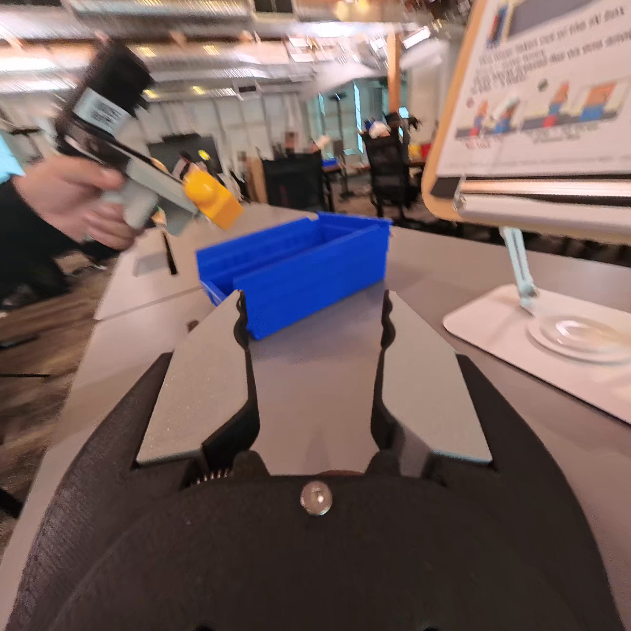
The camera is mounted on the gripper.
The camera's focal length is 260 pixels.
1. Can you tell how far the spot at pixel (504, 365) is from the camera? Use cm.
27.2cm
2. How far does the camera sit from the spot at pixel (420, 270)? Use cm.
49.1cm
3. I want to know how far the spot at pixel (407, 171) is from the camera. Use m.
2.494m
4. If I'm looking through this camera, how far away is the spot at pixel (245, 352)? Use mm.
91mm
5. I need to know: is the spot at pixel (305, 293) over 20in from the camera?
no
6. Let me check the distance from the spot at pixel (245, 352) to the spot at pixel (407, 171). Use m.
2.904m
